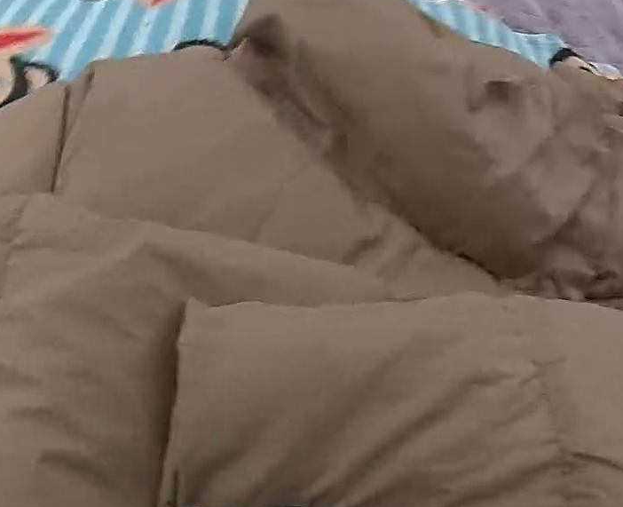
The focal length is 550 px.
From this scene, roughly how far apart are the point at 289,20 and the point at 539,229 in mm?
108

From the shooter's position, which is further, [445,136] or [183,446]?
[445,136]

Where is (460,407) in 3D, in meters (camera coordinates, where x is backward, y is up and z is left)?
(-0.125, -0.036, -0.037)

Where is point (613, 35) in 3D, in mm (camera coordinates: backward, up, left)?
(-409, 208, -268)

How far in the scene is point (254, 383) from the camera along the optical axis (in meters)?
0.115

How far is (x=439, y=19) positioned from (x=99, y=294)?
281 mm

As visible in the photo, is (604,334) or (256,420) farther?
(604,334)

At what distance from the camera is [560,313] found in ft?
0.523

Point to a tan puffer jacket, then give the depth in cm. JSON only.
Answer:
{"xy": [327, 400], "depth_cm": 11.7}

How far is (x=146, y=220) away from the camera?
13.9cm

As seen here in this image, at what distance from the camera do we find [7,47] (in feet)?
0.718

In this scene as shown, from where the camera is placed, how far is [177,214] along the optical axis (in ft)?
0.468

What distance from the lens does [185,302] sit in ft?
0.404

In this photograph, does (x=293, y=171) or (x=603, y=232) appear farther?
(x=603, y=232)

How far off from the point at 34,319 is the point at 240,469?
0.186 feet

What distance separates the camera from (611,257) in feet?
0.626

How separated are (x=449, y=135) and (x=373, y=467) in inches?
4.11

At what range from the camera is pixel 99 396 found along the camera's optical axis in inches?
4.21
